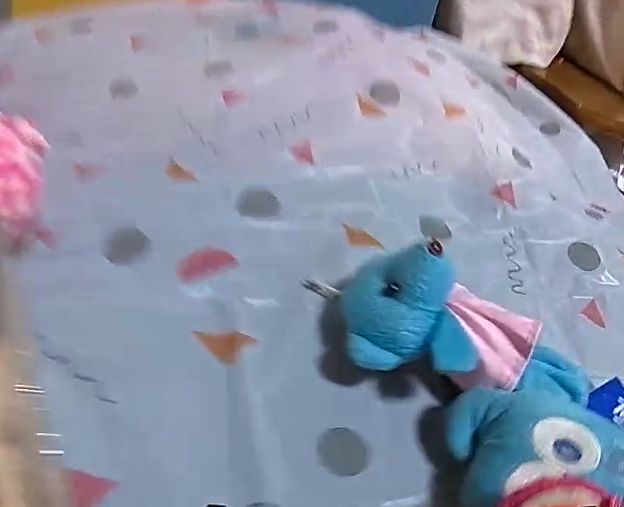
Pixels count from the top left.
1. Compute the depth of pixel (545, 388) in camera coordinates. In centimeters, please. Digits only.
24.2
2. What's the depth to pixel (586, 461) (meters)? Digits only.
0.186
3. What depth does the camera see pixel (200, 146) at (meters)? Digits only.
0.424
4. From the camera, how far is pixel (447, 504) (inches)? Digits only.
8.7
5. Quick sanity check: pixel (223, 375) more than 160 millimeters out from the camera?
Yes.
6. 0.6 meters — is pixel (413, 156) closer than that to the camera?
Yes.
